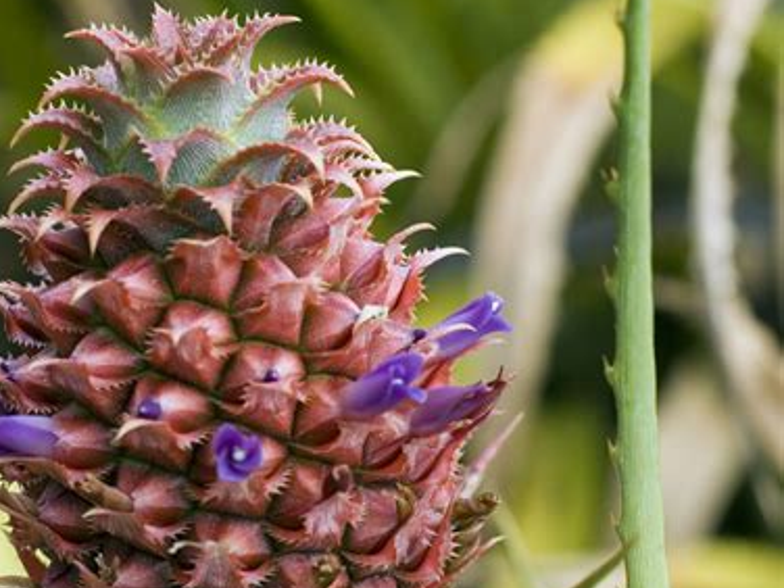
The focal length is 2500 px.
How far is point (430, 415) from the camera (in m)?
0.299
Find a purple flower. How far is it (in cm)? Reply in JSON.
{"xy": [3, 434], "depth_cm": 30.2}
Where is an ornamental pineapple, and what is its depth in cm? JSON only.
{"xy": [215, 415], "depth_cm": 30.1}
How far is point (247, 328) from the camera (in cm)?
30.2
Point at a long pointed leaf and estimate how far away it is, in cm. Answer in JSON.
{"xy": [645, 555], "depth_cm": 28.7}
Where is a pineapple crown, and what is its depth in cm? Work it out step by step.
Pixel: (178, 101)
Edge pixels: (28, 117), (349, 88)
Apparent size = √((349 - 28)² + (117 - 88)²) = 322 px
Physical size ≈ 3.9 cm
Depth = focal length × physical size / apparent size = 2500 × 3.9 / 322 = 30.3 cm
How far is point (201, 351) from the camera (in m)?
0.298
